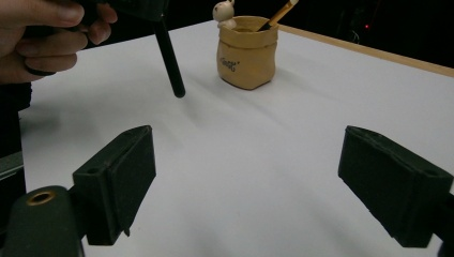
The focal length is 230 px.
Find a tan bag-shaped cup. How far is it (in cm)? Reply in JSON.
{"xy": [246, 47], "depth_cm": 28.0}
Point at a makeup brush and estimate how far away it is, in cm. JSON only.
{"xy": [267, 27], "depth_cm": 27.1}
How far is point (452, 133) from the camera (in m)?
0.234
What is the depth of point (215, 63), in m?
0.388
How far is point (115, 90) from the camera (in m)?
0.328
